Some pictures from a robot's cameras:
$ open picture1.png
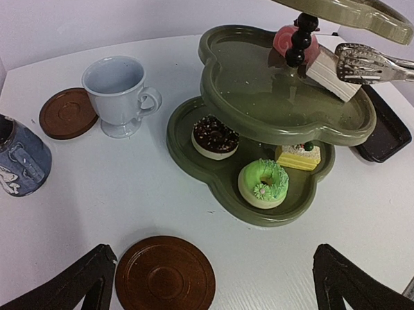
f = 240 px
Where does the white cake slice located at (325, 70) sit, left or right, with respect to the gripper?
For the white cake slice located at (325, 70), it's right.
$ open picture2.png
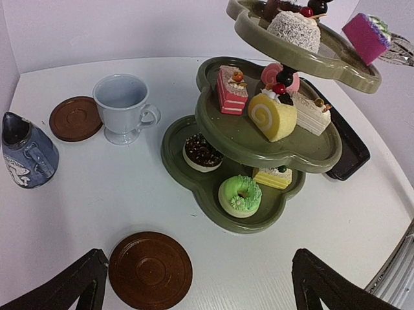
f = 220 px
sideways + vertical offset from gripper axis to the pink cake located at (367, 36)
Correction is 17.0 centimetres to the right and 12.7 centimetres up.
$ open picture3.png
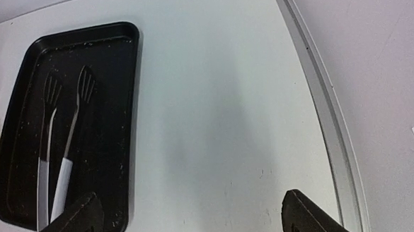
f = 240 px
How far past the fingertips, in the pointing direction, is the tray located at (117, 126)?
Something like 21.0 centimetres.
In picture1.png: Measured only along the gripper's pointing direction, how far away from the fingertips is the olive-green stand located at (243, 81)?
Around 19.3 centimetres forward.
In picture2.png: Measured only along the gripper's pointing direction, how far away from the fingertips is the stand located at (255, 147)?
Close to 15.9 centimetres.
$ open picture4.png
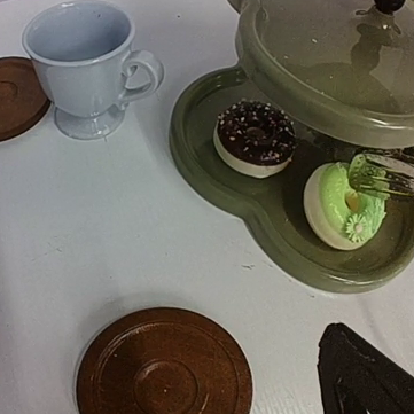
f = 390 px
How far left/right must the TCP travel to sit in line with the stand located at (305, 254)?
11.1 centimetres to the right, approximately.
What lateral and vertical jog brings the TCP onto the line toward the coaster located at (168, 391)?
Roughly 0.8 centimetres to the right and 13.8 centimetres down.
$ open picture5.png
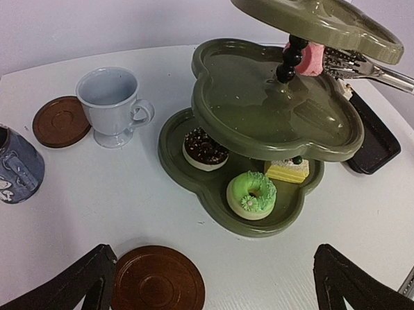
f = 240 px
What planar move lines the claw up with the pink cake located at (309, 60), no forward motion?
Slide 12.3 centimetres to the right and 6.2 centimetres up.
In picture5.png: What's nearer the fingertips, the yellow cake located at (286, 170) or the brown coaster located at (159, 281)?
It would be the brown coaster.
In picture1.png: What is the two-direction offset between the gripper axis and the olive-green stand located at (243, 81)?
Move 3.1 centimetres to the right and 3.8 centimetres up.
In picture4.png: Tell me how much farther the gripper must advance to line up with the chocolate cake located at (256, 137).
About 21.9 centimetres.
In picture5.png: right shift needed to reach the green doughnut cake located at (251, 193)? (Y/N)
Y
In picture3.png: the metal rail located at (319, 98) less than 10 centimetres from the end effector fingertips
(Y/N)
N
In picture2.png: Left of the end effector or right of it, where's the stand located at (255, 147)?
right
